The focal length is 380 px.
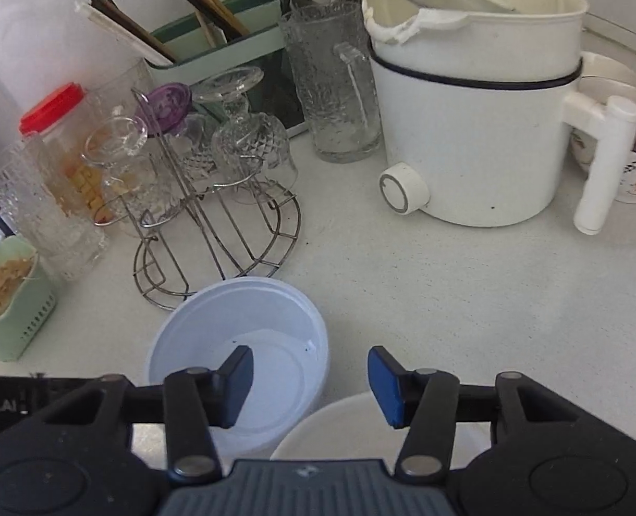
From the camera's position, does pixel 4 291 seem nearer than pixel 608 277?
No

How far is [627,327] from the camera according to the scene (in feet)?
0.685

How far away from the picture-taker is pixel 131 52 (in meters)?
0.382

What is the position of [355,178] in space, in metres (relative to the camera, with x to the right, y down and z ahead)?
(0.036, -0.077, 0.370)

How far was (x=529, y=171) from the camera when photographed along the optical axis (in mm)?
247

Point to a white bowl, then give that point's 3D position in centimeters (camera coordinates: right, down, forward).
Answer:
(339, 429), at (1.1, 8.8, 18.4)

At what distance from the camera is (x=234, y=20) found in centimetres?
35.4

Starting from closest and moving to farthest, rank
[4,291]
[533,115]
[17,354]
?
[533,115]
[4,291]
[17,354]

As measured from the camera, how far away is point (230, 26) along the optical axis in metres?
0.346

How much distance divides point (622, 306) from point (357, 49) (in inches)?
11.77

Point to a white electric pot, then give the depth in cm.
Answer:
[475, 112], 21.6 cm

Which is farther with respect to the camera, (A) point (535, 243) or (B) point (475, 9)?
(A) point (535, 243)

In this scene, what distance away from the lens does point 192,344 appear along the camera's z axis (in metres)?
0.255

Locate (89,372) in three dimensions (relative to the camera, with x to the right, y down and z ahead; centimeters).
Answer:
(-19.7, 9.9, 28.1)

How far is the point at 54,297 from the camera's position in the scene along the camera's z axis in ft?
1.117

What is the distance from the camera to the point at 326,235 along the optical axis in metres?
0.328

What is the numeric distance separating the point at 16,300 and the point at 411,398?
355 millimetres

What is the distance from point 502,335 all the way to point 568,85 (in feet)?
0.569

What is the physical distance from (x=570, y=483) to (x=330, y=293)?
245 millimetres
